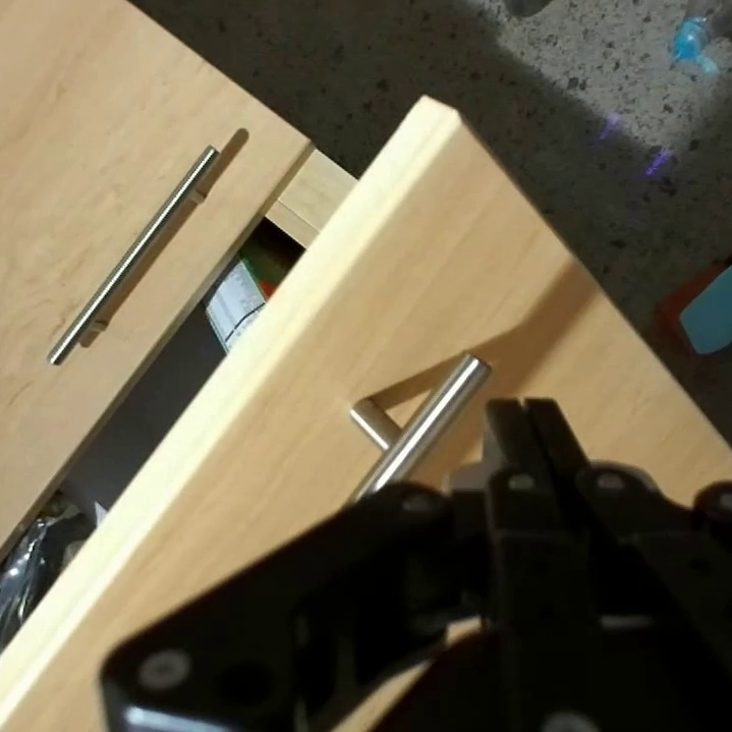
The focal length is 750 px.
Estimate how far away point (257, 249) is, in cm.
62.1
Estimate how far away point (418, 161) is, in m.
0.210
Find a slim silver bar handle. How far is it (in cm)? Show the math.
Position in the image: (186, 191)
Opposite edges: (56, 365), (219, 153)
Span in pixels = sqrt((219 - 56)**2 + (365 - 153)**2) = 267 px
True span ~ 20.2 cm
Depth = focal length * true span / span in pixels = 750 * 20.2 / 267 = 56.7 cm
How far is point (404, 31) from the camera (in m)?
0.888
